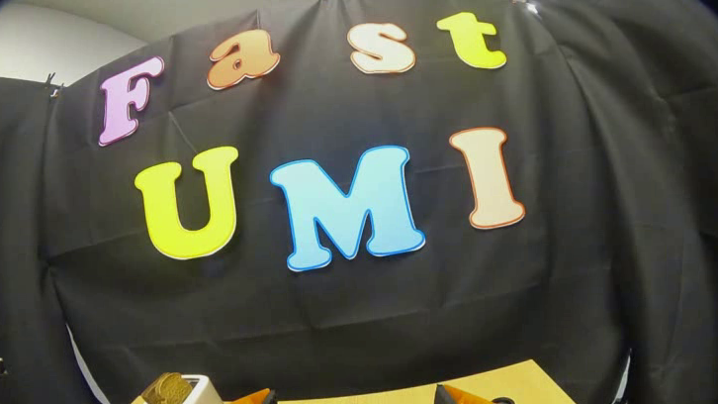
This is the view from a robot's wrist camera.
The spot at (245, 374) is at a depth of 0.717m.
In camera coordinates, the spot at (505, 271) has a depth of 0.734m.
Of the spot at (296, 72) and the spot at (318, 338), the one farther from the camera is the spot at (296, 72).
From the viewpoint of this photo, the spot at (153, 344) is 0.729m away.
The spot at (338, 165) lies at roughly 0.800m from the camera.
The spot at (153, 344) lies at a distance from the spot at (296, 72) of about 1.012m.
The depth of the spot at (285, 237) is 0.774m.
